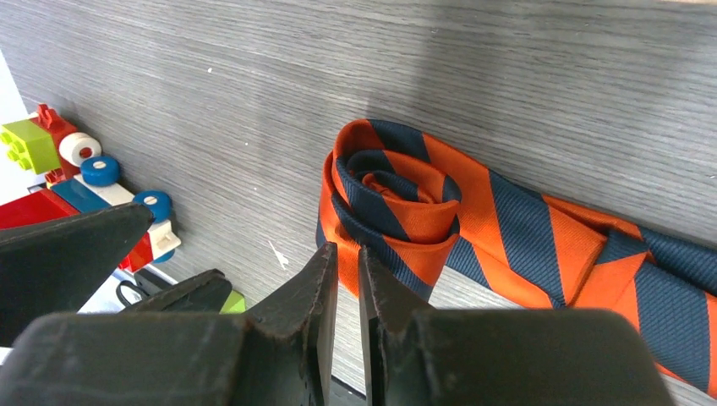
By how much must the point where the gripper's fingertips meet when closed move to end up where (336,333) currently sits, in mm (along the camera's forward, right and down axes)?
(114, -9, 73)

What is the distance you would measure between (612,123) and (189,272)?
0.34m

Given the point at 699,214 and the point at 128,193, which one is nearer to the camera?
the point at 699,214

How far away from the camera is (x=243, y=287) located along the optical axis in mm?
300

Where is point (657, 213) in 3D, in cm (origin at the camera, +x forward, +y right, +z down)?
(12.8, 10.8, 0.2)

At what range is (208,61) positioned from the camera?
0.672 ft

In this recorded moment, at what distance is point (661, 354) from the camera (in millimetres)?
136

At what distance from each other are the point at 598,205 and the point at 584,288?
0.03 m

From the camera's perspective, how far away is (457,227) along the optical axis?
141 mm

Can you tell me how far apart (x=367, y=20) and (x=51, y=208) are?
0.948 ft

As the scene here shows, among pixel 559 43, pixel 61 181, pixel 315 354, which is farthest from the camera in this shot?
pixel 61 181

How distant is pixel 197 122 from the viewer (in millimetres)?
234

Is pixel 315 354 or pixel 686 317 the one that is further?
pixel 686 317

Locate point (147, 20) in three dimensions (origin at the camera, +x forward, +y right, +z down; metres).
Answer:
(0.214, -0.122, -0.111)

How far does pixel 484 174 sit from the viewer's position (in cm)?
14.6

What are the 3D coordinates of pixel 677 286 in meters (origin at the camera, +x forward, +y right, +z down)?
(0.125, 0.112, 0.027)

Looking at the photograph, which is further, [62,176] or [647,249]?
[62,176]

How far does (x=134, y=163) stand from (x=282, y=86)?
18.4 cm

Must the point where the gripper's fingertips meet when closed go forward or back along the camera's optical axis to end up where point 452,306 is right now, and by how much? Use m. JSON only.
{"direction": "forward", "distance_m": 0.048}

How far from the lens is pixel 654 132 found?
0.389 feet

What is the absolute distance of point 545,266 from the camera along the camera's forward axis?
144 millimetres

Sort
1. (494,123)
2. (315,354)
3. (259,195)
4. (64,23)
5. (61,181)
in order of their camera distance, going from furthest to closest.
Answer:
(61,181) > (64,23) > (259,195) > (494,123) > (315,354)

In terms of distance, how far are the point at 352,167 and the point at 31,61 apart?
0.33 metres

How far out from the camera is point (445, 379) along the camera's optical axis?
0.03 m

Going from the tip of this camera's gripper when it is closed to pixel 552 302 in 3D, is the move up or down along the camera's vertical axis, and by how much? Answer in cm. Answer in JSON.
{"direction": "down", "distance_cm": 2.2}

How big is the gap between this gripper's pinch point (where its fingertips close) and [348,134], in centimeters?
4.8

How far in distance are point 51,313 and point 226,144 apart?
12.3cm
